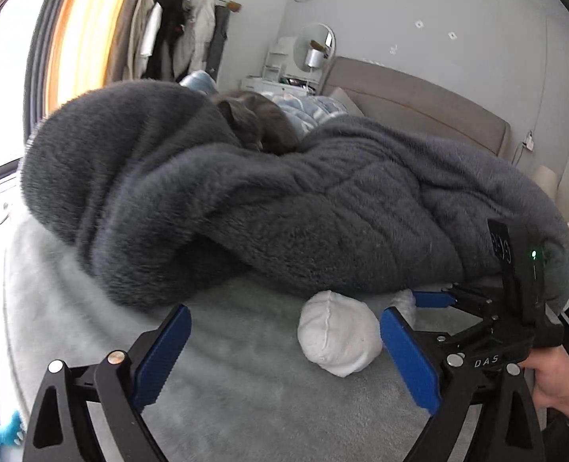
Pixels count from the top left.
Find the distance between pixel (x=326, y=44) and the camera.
In camera coordinates, pixel (x=326, y=44) has a depth of 1799 millimeters.
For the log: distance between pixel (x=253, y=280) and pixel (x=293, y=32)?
Going straight from pixel (x=253, y=280) to pixel (x=293, y=32) covers 2603 millimeters.
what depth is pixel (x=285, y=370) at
Pixel (x=285, y=370) sits 157 millimeters from the camera.
